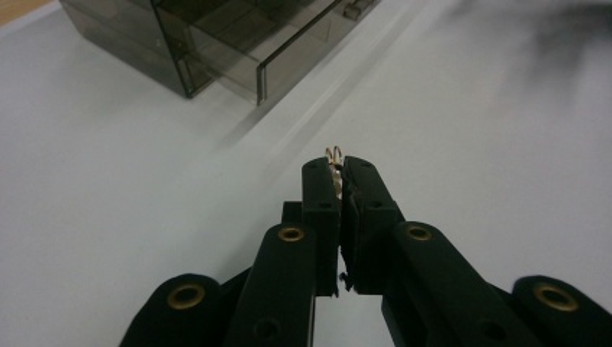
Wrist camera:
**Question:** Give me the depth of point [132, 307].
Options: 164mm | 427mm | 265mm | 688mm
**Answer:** 164mm

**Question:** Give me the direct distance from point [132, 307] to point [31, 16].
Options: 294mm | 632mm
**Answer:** 294mm

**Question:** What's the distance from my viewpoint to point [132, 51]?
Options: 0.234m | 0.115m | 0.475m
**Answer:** 0.234m

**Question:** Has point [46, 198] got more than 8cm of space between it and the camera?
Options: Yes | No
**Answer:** Yes

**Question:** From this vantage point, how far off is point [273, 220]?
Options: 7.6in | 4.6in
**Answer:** 7.6in

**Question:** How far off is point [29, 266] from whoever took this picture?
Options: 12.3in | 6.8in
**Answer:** 6.8in

